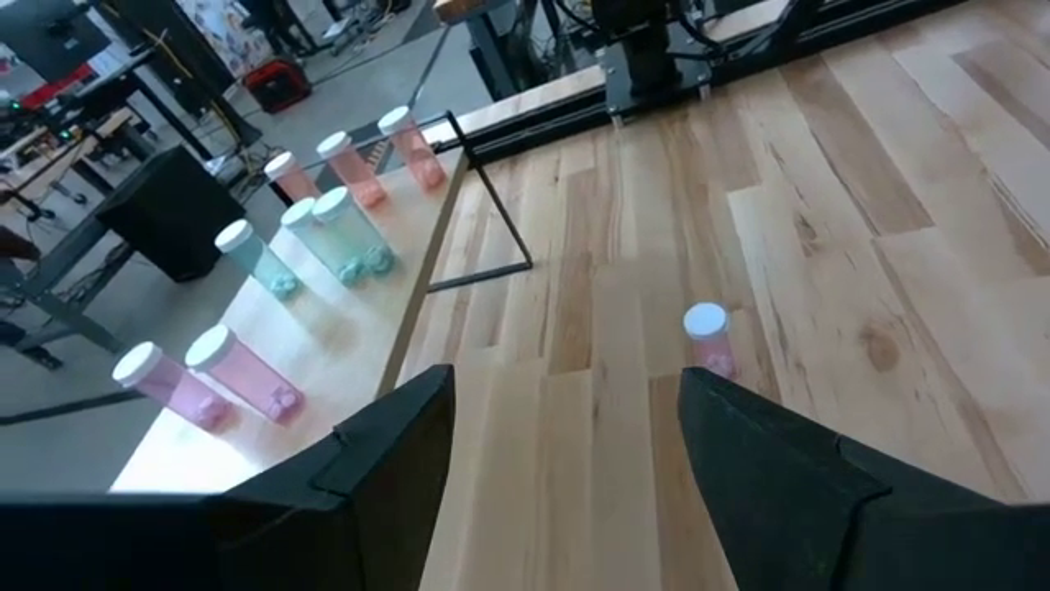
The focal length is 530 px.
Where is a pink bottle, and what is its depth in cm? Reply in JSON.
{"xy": [148, 371], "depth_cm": 29.7}
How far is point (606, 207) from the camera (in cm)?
56.5
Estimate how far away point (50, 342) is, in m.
3.323
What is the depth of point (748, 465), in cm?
8.0
